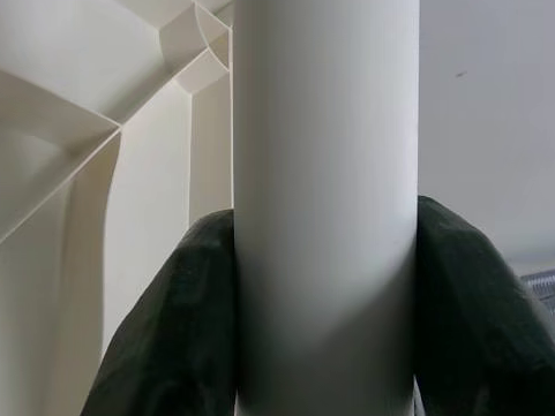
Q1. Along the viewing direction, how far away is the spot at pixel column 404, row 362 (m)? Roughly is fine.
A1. From where the picture was taken, the spot at pixel column 404, row 362 is about 0.08 metres away.

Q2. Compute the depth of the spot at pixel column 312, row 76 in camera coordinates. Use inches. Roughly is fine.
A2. Measured from the camera, the spot at pixel column 312, row 76 is 3 inches away.

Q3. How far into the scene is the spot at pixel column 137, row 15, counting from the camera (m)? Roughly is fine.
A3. From the viewpoint of this photo, the spot at pixel column 137, row 15 is 0.31 metres away.

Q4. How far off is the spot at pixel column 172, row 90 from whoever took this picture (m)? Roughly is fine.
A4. The spot at pixel column 172, row 90 is at a depth of 0.31 metres.

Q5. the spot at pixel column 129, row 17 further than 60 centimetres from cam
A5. No.

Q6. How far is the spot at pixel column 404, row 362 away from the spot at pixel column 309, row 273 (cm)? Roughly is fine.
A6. Between the spot at pixel column 404, row 362 and the spot at pixel column 309, row 273, the distance is 2 centimetres.

